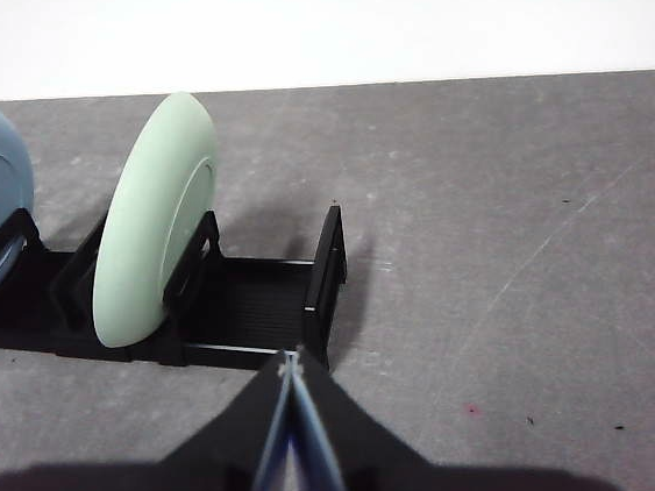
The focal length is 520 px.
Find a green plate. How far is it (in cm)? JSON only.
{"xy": [154, 222], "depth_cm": 32.0}
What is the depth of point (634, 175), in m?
0.521
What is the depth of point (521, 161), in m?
0.565
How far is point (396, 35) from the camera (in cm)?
71.4
